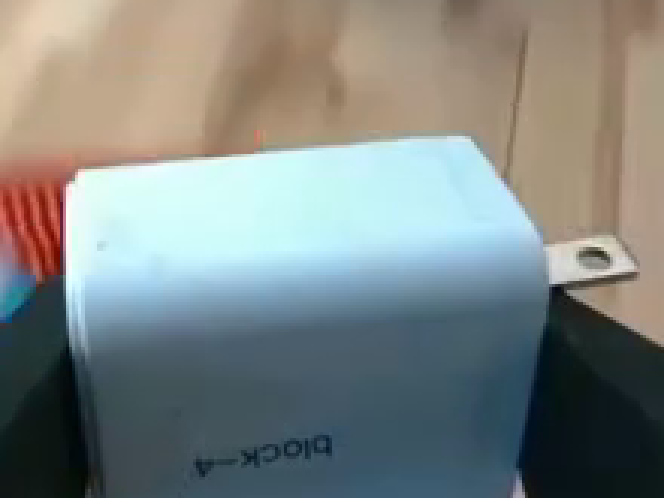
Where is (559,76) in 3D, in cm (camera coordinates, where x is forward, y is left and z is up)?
(45.0, -10.1, 7.8)

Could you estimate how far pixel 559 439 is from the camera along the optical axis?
0.095 m

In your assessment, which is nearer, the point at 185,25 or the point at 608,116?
the point at 608,116

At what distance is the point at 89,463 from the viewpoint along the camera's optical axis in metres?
0.095

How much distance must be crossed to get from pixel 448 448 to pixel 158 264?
34 mm

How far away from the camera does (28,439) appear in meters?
0.076

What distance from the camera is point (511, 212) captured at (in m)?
0.092

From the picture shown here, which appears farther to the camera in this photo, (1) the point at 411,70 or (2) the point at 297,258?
(1) the point at 411,70

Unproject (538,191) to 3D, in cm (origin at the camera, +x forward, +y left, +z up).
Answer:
(40.8, -8.2, 2.4)

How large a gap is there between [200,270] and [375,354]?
1.8cm

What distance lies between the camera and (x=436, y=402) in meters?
0.095

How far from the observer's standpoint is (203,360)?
0.282 ft

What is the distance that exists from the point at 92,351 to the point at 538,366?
4.2 cm

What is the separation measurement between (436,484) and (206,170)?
0.127ft

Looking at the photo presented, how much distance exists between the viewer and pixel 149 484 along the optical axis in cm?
9.4

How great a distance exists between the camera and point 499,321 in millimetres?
91

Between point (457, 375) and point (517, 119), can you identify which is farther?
point (517, 119)

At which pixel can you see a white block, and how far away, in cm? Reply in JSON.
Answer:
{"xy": [294, 351], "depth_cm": 8.8}
